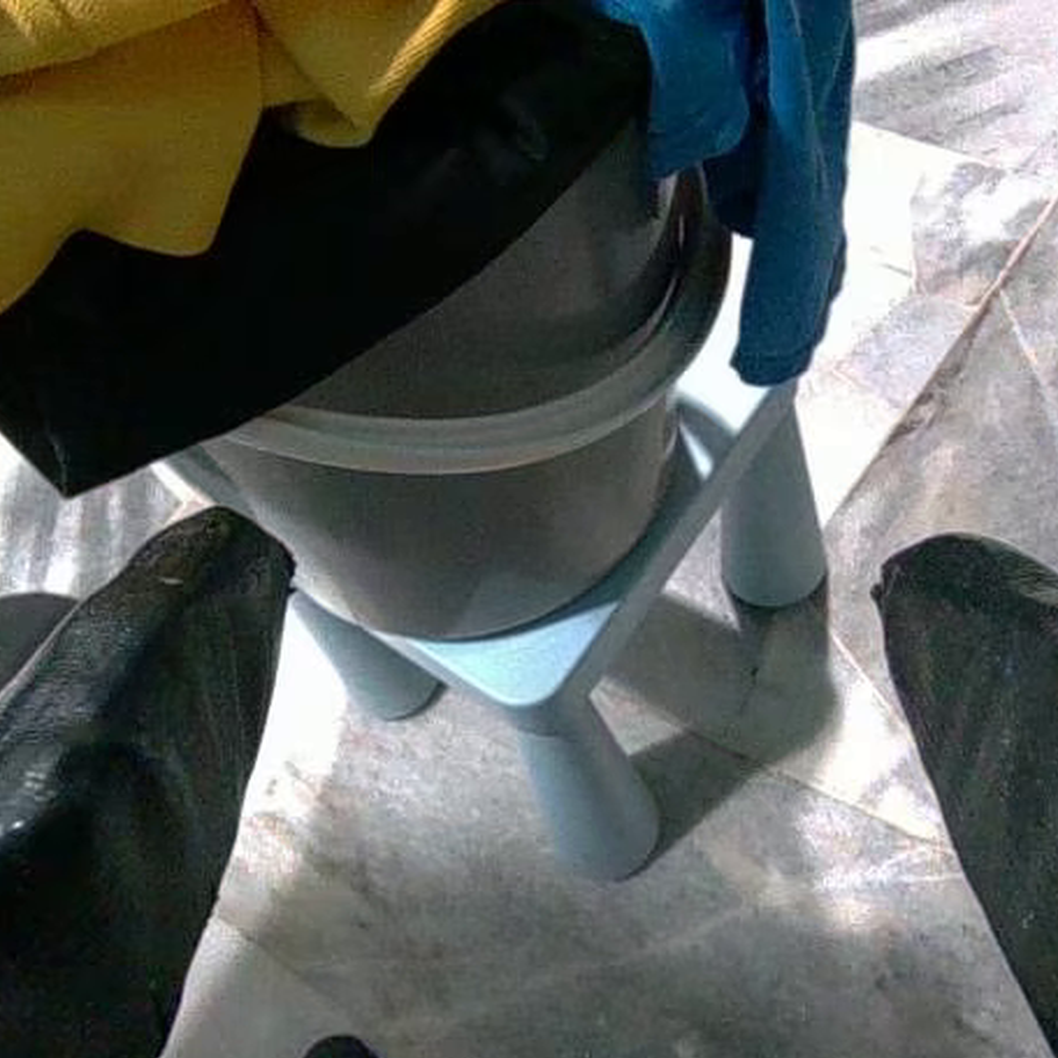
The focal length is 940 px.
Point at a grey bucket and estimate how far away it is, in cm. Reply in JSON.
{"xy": [488, 435], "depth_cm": 29.3}
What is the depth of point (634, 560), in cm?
51.6
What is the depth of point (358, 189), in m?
0.22
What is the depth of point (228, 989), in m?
0.72
